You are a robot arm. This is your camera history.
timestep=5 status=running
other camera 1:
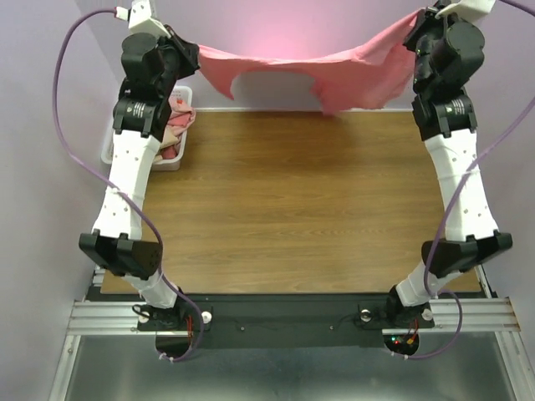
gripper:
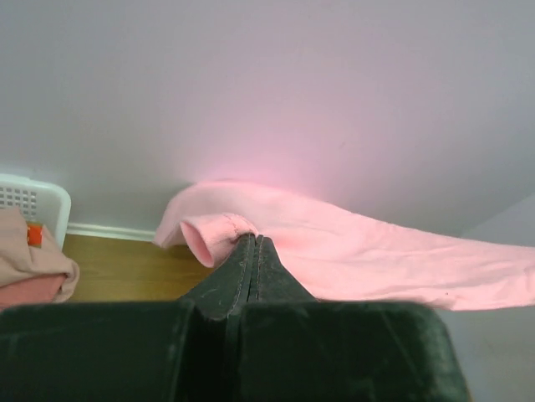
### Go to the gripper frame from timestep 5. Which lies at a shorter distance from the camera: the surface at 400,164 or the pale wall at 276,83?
The pale wall at 276,83 is closer.

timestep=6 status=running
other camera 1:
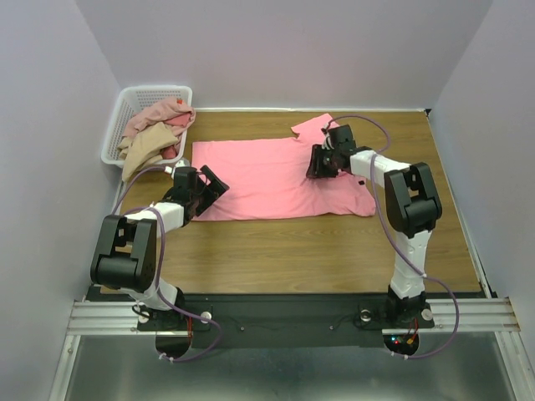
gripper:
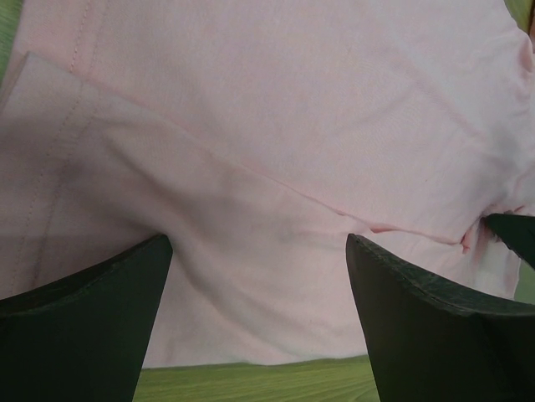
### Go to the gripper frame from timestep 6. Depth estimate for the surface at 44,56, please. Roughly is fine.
Roughly 11 centimeters from the viewpoint.

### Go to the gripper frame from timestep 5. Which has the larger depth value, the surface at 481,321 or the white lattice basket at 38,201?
the surface at 481,321

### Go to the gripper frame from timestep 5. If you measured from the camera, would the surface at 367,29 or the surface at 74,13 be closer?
That would be the surface at 74,13.

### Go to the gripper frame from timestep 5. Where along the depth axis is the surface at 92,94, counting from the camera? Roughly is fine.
The surface at 92,94 sits about 39 centimeters away.

